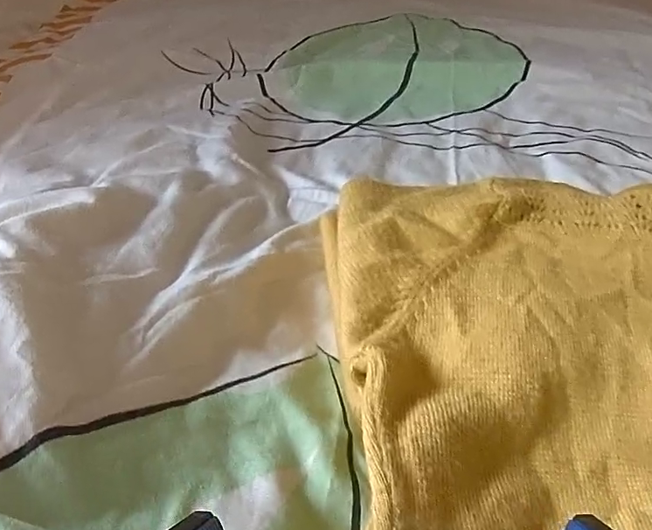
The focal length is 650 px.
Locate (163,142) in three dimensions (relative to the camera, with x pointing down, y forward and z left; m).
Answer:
(-0.088, 0.441, 0.114)

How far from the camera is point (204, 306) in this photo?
0.289 m

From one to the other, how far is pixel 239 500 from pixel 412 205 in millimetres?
173

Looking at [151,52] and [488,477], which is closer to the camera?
[488,477]

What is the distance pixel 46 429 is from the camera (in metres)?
0.187

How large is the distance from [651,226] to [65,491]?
27.2 centimetres

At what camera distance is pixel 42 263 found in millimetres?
254

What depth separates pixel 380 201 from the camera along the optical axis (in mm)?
319

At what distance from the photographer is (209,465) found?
20.7 centimetres

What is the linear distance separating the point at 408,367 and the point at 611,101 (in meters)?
0.372

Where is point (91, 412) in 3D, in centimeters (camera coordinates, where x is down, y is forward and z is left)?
(4.7, 20.4, 8.0)

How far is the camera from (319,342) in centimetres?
27.3

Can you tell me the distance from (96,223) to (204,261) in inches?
2.32

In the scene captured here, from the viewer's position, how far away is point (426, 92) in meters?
0.498

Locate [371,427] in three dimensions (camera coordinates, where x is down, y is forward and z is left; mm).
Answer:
(49, 192, -13)

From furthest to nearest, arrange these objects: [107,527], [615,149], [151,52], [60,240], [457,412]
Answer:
[151,52], [615,149], [60,240], [457,412], [107,527]

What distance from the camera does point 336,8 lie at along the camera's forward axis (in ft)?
2.276

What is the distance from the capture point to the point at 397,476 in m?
0.176

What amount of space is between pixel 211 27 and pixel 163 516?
0.577 m

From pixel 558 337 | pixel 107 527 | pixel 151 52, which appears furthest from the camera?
pixel 151 52

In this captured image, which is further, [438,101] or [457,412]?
[438,101]

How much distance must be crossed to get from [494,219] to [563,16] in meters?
0.484

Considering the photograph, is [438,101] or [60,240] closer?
[60,240]
